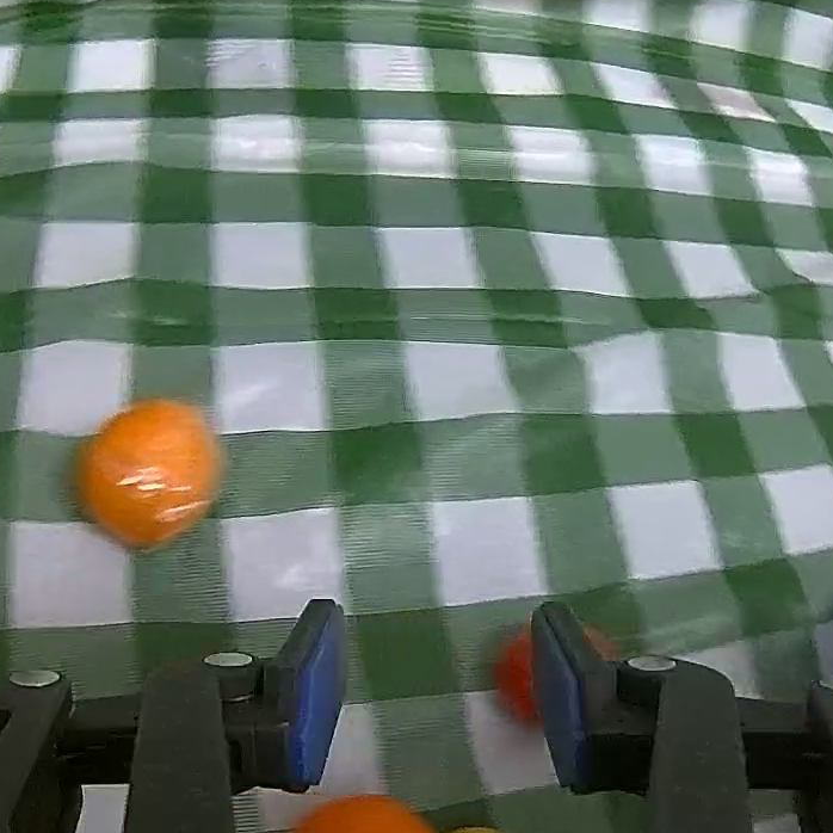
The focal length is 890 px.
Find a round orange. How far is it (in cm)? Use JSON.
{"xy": [153, 464], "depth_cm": 21.2}
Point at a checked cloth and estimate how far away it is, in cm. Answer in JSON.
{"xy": [677, 119], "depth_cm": 39.2}
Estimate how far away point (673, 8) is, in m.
0.409
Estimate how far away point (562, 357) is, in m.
0.299
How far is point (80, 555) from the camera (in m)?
0.220
